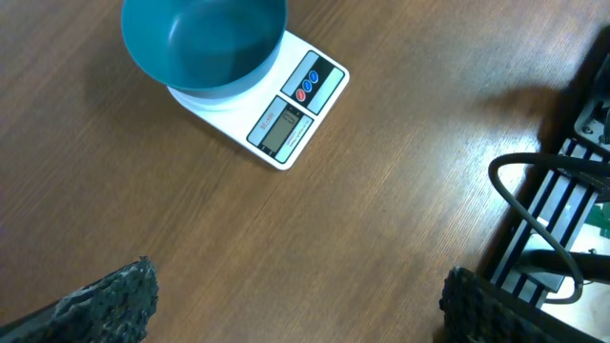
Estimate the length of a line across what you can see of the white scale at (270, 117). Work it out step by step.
True size ≈ 15.2 cm
Opposite edges: (226, 134), (292, 34)
Apparent size = √((292 - 226)² + (134 - 34)²) = 120 px
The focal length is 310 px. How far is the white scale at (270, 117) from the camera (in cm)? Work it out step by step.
Distance from the camera = focal length × true size / apparent size = 310 × 15.2 / 120 = 39.3 cm
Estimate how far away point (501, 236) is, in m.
0.370
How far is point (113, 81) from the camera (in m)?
0.409
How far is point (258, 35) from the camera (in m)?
0.376
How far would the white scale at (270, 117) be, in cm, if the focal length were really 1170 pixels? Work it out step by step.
Distance from the camera = focal length × true size / apparent size = 1170 × 15.2 / 120 = 148.2 cm
